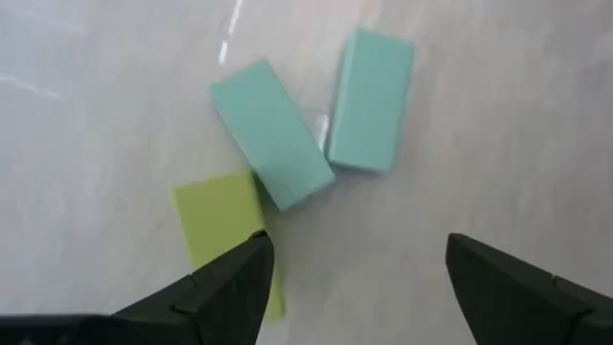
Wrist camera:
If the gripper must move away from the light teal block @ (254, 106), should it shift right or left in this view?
Right
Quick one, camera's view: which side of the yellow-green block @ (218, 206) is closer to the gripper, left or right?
Right
